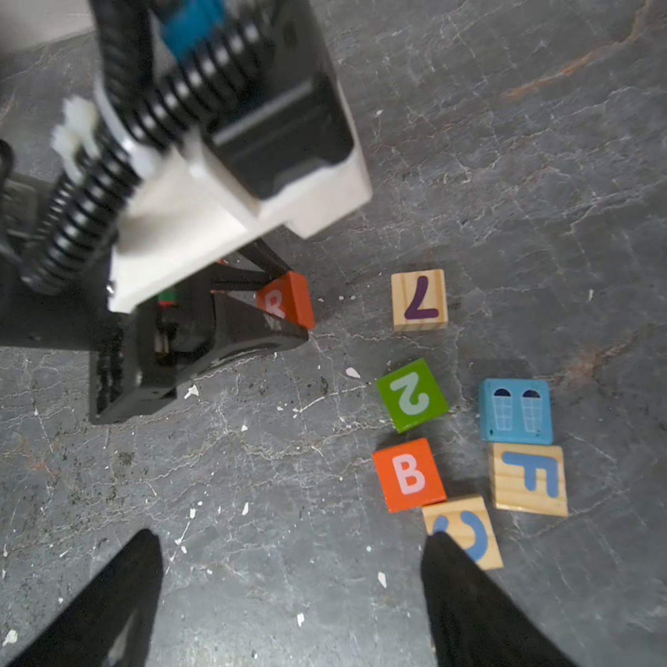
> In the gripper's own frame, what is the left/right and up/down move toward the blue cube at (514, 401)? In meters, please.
right by 0.107 / down by 0.023
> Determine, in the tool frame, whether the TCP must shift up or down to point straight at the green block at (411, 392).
down
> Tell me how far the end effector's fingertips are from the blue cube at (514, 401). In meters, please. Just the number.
0.142
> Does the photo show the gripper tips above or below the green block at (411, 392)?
below
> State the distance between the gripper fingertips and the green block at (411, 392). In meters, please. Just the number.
0.127
